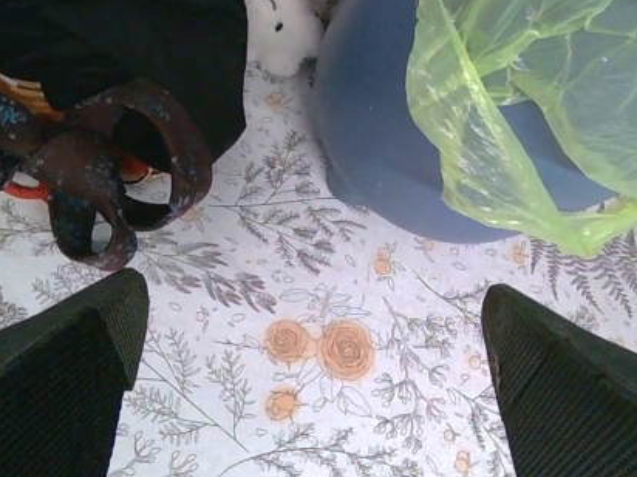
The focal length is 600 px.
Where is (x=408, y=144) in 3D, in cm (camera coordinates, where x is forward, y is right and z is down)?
(31.2, 4.7, -4.9)

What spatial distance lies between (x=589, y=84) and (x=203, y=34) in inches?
9.24

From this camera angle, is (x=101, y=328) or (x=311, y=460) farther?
(x=311, y=460)

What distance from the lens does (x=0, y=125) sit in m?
0.30

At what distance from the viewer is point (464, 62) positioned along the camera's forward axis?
228 mm

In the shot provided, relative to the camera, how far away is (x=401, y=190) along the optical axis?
1.159ft

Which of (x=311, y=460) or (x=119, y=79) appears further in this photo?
(x=311, y=460)

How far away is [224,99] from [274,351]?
160mm

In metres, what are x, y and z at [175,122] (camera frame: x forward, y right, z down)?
(0.315, -0.075, -0.061)

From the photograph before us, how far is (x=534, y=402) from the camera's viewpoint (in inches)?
4.53

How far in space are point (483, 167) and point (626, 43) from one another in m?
0.08

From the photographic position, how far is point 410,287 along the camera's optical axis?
42.4 cm

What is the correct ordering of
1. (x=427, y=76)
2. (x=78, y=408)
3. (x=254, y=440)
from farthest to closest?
(x=254, y=440), (x=427, y=76), (x=78, y=408)

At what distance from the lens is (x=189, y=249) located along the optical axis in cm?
38.1

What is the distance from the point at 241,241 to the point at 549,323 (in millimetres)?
298

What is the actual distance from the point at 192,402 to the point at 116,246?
0.337ft

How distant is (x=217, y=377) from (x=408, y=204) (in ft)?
0.51

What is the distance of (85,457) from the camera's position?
0.12 meters

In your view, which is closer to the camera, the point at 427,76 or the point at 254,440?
the point at 427,76

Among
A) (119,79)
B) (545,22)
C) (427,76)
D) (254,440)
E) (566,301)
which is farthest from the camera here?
(566,301)

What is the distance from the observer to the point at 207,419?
354mm

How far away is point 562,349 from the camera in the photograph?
0.10 metres

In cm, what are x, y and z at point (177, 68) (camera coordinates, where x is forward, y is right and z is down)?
(33.9, -8.0, -9.7)
